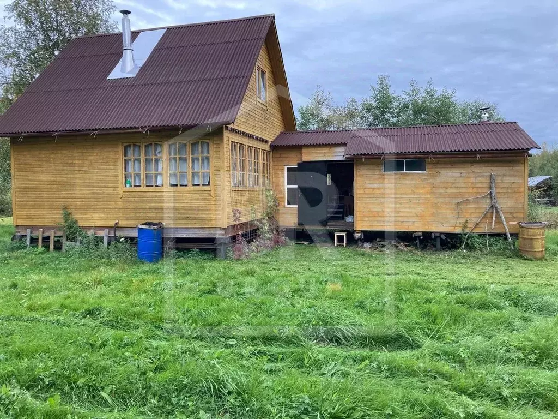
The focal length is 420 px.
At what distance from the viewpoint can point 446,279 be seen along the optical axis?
758cm

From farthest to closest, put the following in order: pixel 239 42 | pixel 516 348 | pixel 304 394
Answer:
pixel 239 42
pixel 516 348
pixel 304 394

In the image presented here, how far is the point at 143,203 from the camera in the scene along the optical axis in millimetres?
10609

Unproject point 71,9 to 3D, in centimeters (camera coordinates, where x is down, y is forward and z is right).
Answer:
(-952, 1983, -988)

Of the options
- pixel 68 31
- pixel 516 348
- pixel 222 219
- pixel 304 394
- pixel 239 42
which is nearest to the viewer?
pixel 304 394

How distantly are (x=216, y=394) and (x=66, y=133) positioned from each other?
359 inches

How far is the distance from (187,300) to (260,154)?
7.37 metres

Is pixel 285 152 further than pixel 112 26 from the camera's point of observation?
No

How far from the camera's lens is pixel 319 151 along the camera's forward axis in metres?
13.1

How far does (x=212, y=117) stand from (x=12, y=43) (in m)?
16.4

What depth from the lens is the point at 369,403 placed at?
3.40 meters

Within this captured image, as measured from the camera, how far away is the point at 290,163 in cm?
1359

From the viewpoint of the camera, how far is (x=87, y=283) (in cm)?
725

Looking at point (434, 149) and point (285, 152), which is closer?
point (434, 149)

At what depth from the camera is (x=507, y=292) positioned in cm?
623

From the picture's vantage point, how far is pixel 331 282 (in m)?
7.12

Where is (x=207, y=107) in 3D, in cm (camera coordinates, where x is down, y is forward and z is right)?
(-243, 995, -170)

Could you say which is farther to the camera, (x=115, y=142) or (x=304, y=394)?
(x=115, y=142)

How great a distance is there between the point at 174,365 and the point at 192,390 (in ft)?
1.40

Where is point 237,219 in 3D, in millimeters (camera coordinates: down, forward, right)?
(259, 10719, -1071)

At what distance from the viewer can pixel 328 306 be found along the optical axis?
18.4 feet

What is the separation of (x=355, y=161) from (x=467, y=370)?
8.40 m

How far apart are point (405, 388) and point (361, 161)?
8701 millimetres
